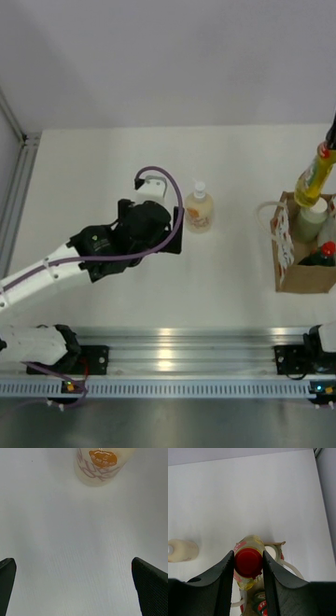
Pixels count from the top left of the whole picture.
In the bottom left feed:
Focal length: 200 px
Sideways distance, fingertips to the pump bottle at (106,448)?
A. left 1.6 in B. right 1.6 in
B.
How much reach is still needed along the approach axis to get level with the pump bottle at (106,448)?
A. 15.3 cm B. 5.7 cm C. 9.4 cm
A.
